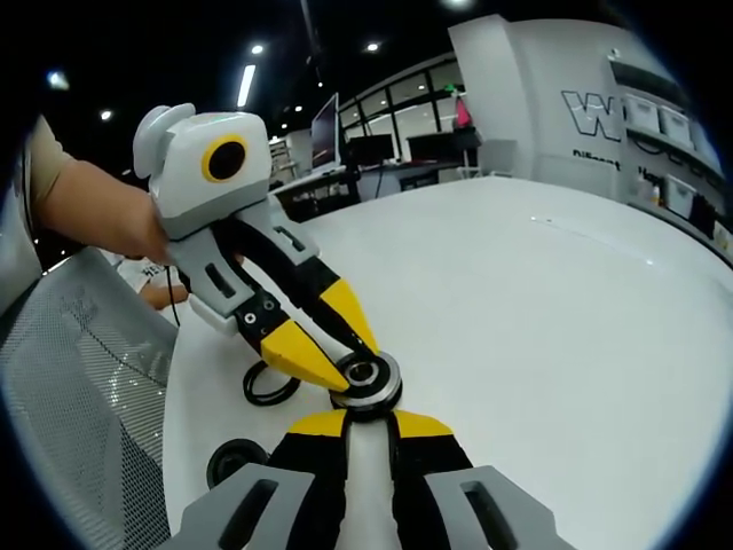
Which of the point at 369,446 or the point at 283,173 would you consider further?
the point at 283,173

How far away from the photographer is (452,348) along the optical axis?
15.5 centimetres

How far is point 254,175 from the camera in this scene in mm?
114

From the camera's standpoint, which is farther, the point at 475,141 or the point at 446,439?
the point at 475,141

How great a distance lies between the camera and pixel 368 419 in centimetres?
11.8

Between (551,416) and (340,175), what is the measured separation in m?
0.705

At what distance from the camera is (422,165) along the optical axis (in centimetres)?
180.5

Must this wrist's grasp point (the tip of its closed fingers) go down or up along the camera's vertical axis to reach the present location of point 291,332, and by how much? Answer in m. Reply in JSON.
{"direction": "up", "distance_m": 0.041}

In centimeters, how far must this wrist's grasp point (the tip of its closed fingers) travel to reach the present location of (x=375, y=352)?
2.8

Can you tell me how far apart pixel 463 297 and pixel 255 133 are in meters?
0.199

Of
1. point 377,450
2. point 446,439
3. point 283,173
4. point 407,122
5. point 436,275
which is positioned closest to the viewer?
point 446,439

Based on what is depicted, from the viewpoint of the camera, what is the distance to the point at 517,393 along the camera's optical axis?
0.113 metres

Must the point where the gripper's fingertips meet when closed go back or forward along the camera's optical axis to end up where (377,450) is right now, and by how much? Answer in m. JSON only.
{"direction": "back", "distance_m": 0.021}

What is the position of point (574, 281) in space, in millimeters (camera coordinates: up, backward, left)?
(9, -186, -213)

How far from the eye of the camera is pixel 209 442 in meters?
0.111

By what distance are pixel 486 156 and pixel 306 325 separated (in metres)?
2.337

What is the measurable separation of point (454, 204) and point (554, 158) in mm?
792

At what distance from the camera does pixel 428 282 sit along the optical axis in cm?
23.4

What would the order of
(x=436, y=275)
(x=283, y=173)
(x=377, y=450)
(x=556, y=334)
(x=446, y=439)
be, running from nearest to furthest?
1. (x=446, y=439)
2. (x=377, y=450)
3. (x=556, y=334)
4. (x=436, y=275)
5. (x=283, y=173)

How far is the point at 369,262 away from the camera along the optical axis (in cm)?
29.6

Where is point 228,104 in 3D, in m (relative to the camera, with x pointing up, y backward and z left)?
(2.519, -2.134, 1.922)

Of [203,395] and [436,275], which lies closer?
[203,395]

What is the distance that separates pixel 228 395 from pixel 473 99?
2.620 metres

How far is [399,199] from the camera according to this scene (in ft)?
1.977

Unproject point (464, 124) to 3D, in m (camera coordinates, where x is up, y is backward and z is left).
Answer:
(1.549, -1.750, -0.886)

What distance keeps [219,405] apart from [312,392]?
0.077 m

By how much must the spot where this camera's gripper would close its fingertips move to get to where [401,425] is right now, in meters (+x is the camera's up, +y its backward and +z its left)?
(0.007, 0.039, -0.009)
